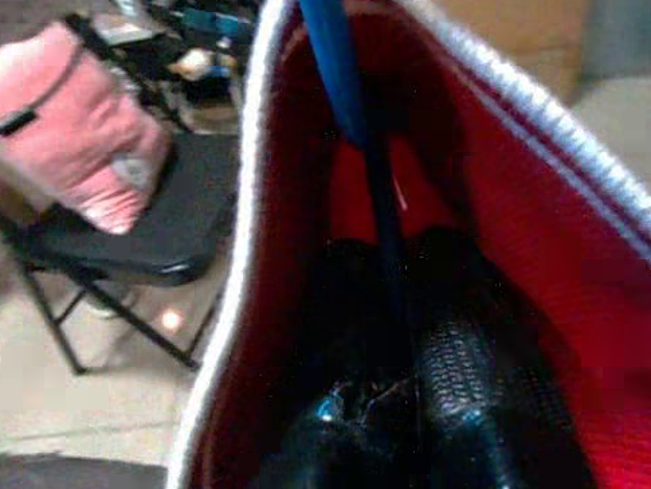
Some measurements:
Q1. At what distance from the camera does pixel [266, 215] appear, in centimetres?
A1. It's roughly 7 centimetres from the lens.

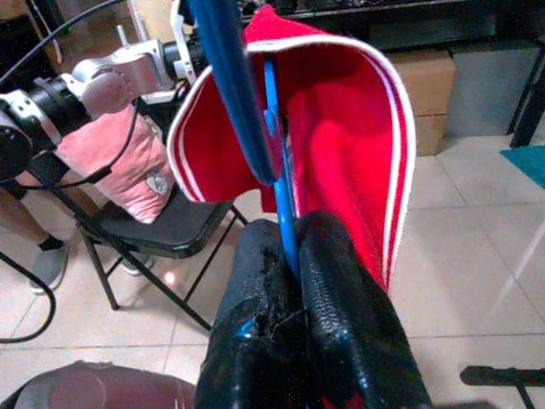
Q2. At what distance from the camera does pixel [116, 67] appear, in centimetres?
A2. It's roughly 39 centimetres from the lens.

